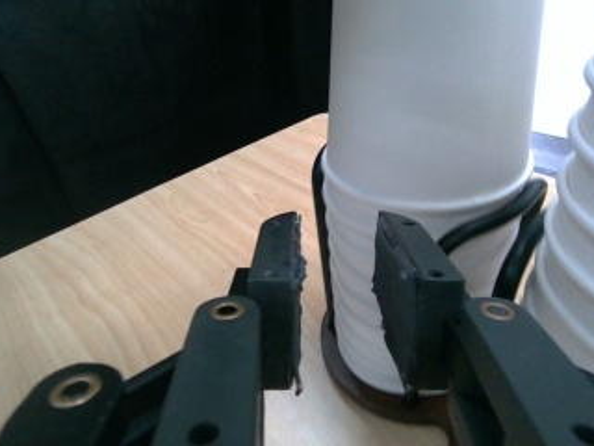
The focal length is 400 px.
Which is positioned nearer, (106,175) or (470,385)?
(470,385)

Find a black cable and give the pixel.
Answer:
(502, 216)

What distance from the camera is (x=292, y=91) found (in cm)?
140.4

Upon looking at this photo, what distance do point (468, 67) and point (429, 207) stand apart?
4.6cm

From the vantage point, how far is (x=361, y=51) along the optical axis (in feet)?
0.438

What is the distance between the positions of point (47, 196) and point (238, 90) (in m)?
0.624

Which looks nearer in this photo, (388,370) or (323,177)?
(323,177)

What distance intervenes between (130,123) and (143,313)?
3.088ft

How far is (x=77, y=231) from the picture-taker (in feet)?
1.311

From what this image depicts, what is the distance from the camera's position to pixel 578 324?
0.332 feet

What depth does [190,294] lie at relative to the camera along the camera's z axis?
310mm

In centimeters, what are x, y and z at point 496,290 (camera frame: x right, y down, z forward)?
(6.4, 2.2, 12.8)

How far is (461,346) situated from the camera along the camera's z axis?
7.0cm

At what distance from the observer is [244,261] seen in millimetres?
334

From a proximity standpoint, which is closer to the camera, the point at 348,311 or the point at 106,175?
the point at 348,311

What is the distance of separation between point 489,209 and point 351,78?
0.218 feet

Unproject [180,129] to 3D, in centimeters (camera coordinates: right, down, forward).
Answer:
(-34.3, -27.8, 120.0)

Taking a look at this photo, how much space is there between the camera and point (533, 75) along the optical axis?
0.133 m
